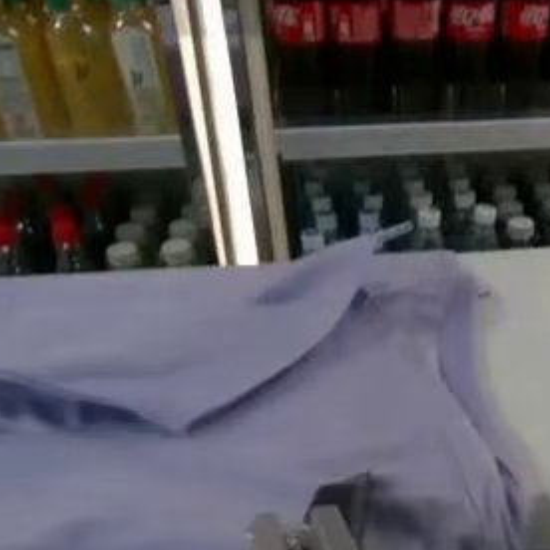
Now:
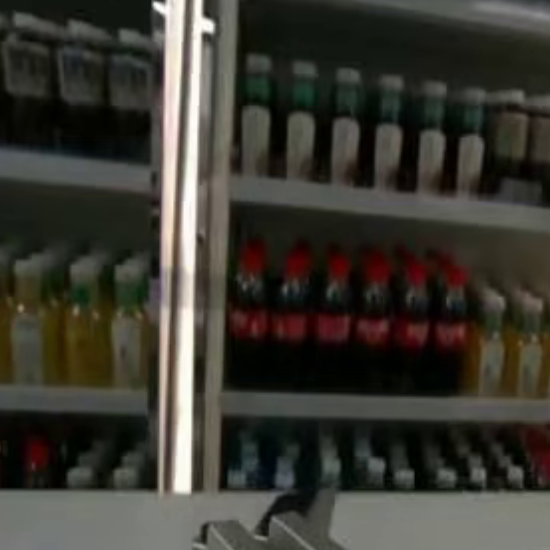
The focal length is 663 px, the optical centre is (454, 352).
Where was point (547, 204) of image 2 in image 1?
out of view
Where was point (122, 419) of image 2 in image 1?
[160, 176]
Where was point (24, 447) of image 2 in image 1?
[49, 223]
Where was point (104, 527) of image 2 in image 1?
[136, 336]
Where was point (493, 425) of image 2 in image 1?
out of view
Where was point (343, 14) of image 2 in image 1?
out of view
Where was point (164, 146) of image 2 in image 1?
out of view
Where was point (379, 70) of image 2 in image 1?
out of view
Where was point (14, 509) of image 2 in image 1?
out of view
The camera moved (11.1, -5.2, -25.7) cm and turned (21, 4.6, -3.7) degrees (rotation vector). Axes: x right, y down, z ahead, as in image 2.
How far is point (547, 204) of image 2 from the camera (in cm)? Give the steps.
Same point in image 1: out of view, so can't triangulate
Estimated depth ≈ 123.0 cm
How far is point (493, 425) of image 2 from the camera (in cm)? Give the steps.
Same point in image 1: out of view, so can't triangulate
Estimated depth ≈ 148.7 cm
